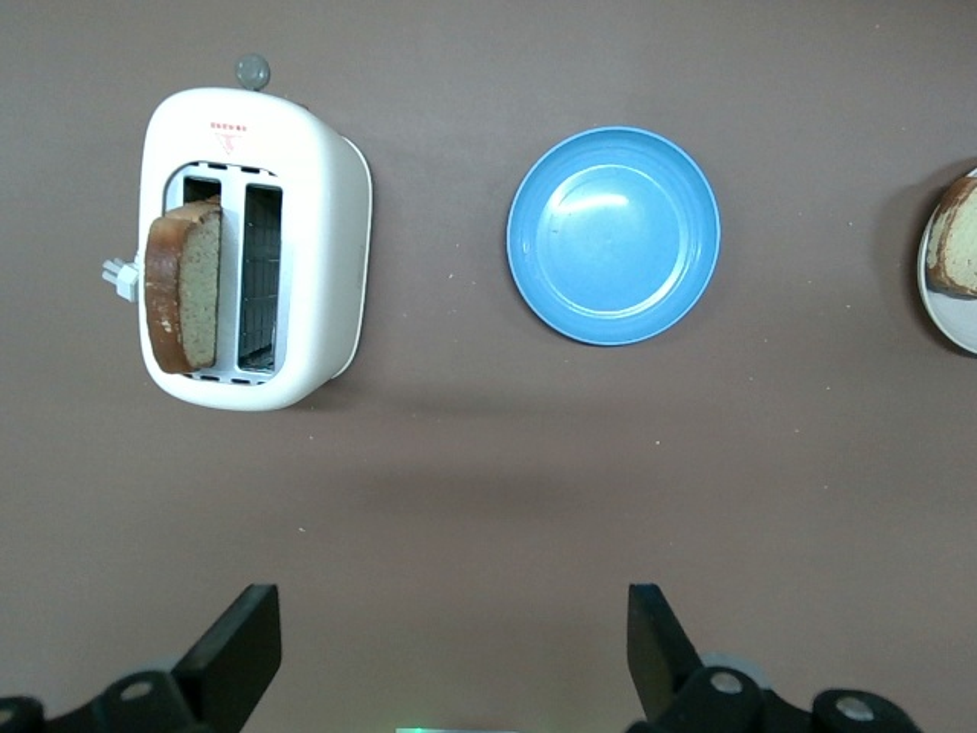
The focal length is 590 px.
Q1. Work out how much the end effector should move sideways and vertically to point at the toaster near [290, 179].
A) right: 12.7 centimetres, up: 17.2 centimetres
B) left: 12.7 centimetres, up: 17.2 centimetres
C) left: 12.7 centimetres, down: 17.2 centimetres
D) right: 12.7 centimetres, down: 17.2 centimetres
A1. B

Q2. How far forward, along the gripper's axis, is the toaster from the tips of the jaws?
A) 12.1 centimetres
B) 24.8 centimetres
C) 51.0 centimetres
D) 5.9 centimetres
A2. B

